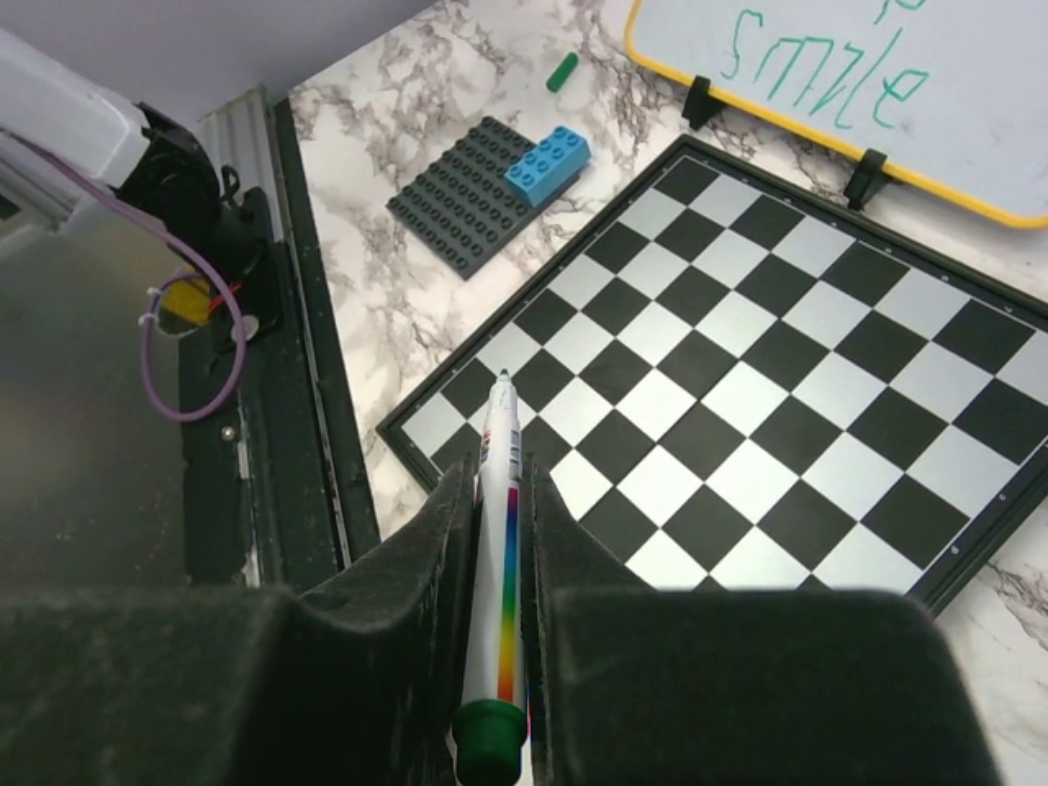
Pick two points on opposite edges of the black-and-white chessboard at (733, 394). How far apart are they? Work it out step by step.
Real size ≈ 31.8 cm
Endpoints: (518, 293), (1014, 526)
Apparent size = sqrt((1014 - 518)^2 + (526 - 293)^2) = 548 px
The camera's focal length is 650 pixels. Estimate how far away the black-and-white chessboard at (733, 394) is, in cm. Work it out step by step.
Depth = focal length * real size / apparent size = 650 * 31.8 / 548 = 37.7 cm
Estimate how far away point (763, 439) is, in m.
0.358
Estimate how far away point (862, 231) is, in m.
0.395
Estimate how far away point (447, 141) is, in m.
0.605
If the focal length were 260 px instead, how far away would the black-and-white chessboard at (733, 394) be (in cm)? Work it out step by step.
Depth = focal length * real size / apparent size = 260 * 31.8 / 548 = 15.1 cm
